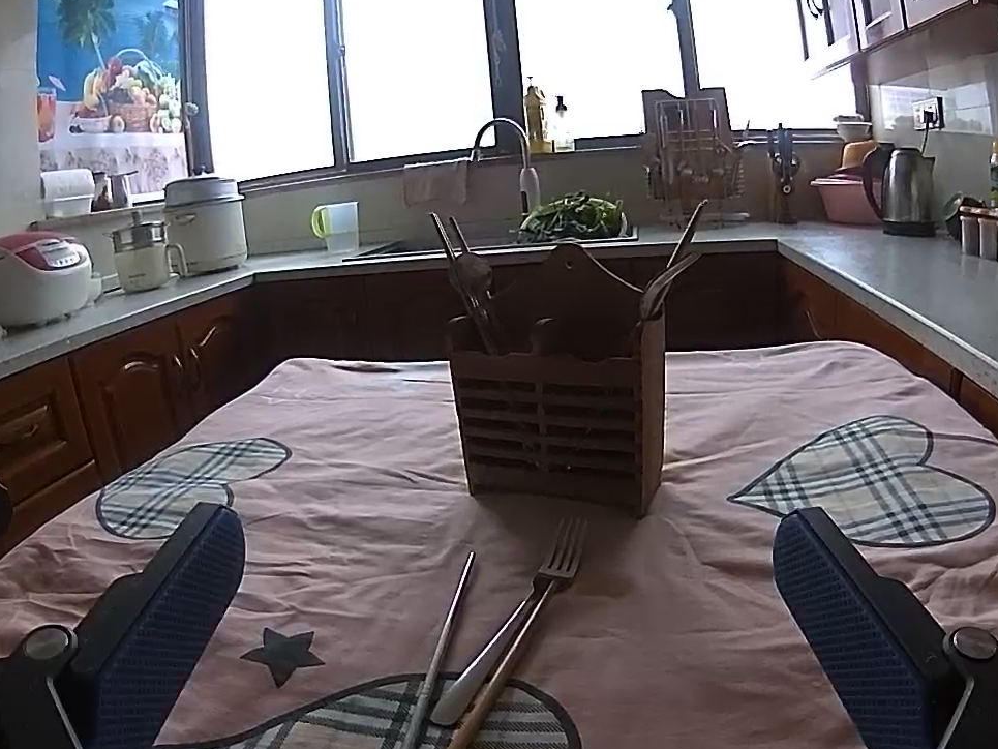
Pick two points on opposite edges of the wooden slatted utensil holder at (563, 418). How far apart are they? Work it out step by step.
Actual size ≈ 18.7 cm
Edge pixels: (556, 248), (556, 497)
Size in pixels = 497 − 248 = 249 px
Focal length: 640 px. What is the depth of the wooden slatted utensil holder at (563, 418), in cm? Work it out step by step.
Depth = focal length × actual size / size in pixels = 640 × 18.7 / 249 = 48.1 cm
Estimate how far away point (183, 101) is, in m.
2.360
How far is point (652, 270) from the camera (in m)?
1.515
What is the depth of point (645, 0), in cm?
205.0
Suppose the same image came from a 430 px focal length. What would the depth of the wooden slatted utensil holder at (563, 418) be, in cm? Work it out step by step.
Depth = focal length × actual size / size in pixels = 430 × 18.7 / 249 = 32.3 cm
